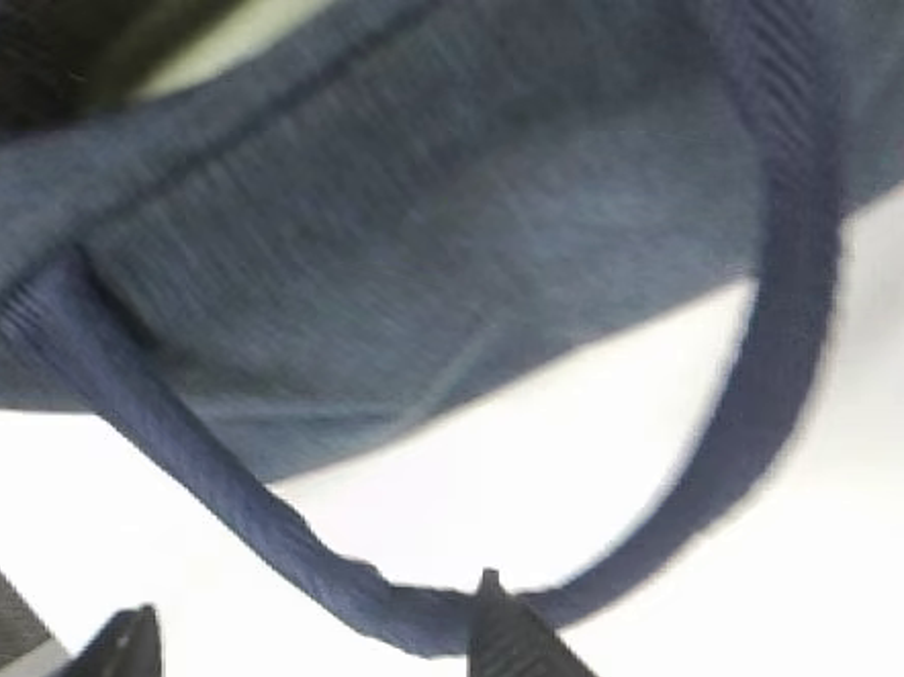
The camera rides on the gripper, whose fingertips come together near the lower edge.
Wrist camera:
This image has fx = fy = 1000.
Operator: How far left/right must the TCP travel to sit in line with the handle @ (x=336, y=581)? Use centimetres. Leave out the unit. Count right as positive.
Robot: 0.5
Operator: At what distance from the camera does the handle @ (x=336, y=581) appear? Use centimetres. Leave out the unit.
Robot: 17.4
